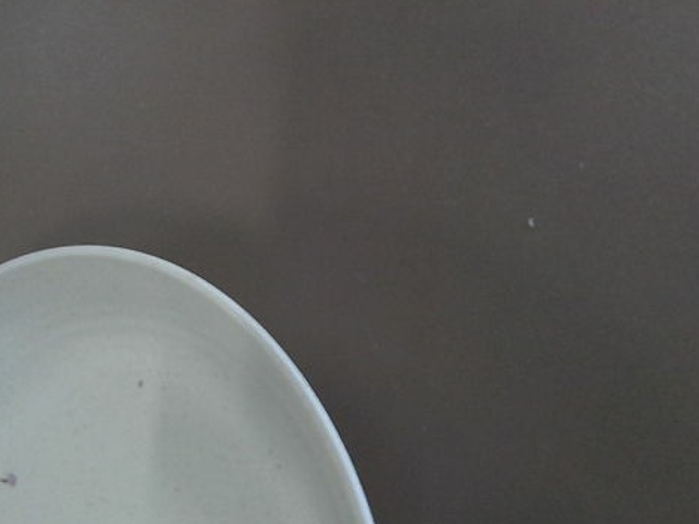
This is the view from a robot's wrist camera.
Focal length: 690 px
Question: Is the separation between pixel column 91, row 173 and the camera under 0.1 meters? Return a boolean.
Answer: false

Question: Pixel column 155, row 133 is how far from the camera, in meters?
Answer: 0.24 meters

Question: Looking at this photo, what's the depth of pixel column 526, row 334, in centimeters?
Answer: 18 centimeters

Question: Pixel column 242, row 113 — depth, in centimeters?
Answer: 23 centimeters

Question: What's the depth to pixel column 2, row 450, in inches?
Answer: 9 inches

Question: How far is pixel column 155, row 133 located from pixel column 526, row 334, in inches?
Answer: 6 inches

